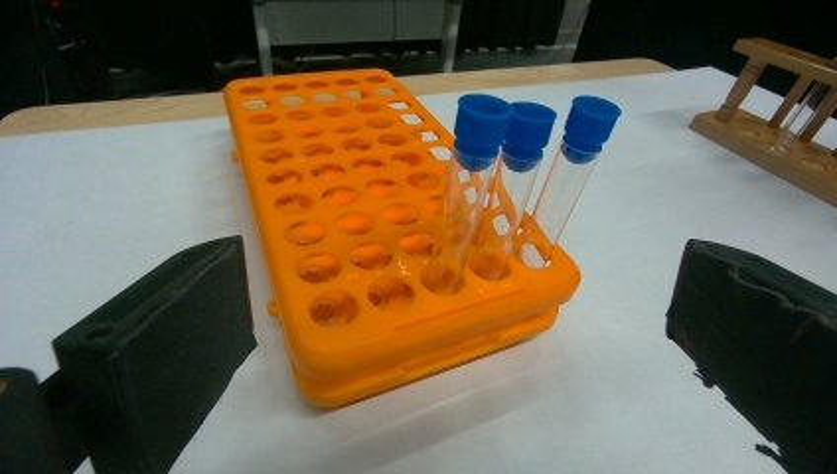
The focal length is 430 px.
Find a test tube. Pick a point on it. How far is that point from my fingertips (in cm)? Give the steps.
Where the fingertips would meet: pixel (455, 266), depth ≈ 11.4 cm
Test tube: pixel (484, 113), depth ≈ 12.5 cm
Ahead = object depth - fingertip depth = 12.5 - 11.4 = 1.1 cm
Right of the fingertips ≈ 1.0 cm
Down from the fingertips ≈ -4.4 cm
Total distance = √(ahead² + right² + down²) = √(1.1² + 1.0² + (-4.4)²) = 4.6 cm
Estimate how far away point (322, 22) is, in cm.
158.6
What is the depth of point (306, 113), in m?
0.277
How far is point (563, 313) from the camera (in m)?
0.231
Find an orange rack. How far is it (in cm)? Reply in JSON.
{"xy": [340, 155], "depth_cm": 23.9}
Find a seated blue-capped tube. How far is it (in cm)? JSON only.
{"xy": [533, 115], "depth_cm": 13.9}
